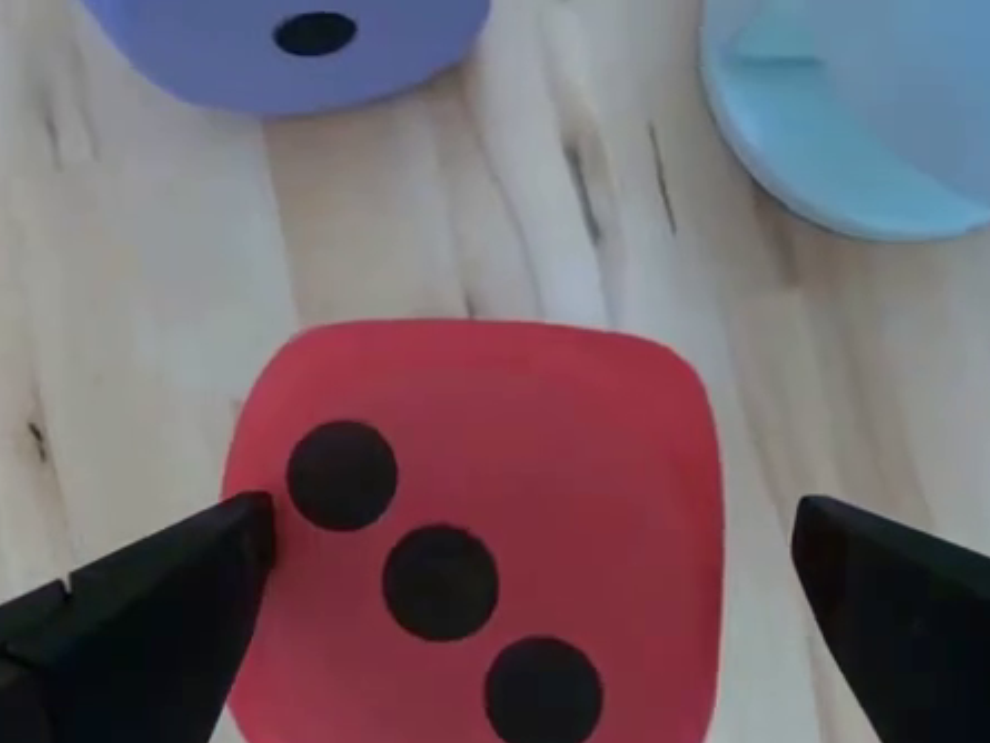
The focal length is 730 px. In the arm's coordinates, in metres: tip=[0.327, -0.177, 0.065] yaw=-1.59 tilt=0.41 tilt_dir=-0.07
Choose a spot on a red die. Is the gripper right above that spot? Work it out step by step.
Red die: pixel (479, 555)
Where the gripper would land: (539, 523)
Offset right in the image ≈ -0.009 m
Offset up in the image ≈ -0.005 m
Image right, in the arm's axes = (cos(yaw), sin(yaw)) = (cos(-1.59), sin(-1.59)) = (-0.019, -1.000)
Image up, in the arm's axes = (-sin(yaw), cos(yaw)) = (1.000, -0.019)
Move = offset right · image right + offset up · image up = -0.009 · (-0.019, -1.000) + (-0.005) · (1.000, -0.019) = (-0.005, 0.009) m
New position = tip + move = (0.327, -0.177) + (-0.005, 0.009) = (0.322, -0.168) m
Distance to move = √((-0.005)² + 0.009²) = 0.010 m
Lined up (within 0.02 m)? 0.010 < 0.02, so yes
